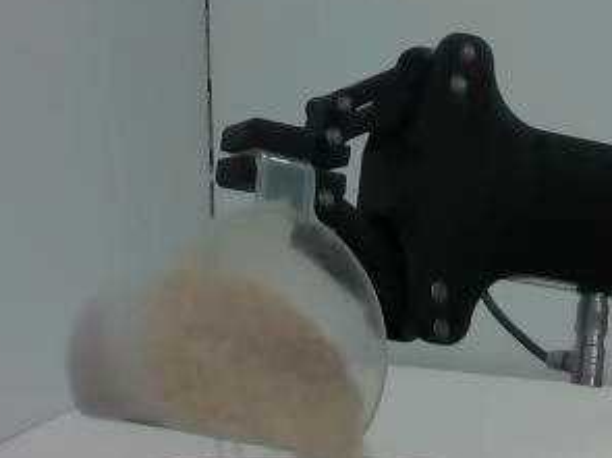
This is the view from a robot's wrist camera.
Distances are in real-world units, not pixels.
What's the as-the-crow-flies distance from the spot at [318, 42] to the spot at [397, 407]? No need to be exact. Approximately 12 inches.
Camera-to-spot at [318, 42] range? No need to be exact. The spot at [318, 42] sits about 38 inches away.
The spot at [397, 407] or the spot at [496, 125], farther from camera? That's the spot at [397, 407].
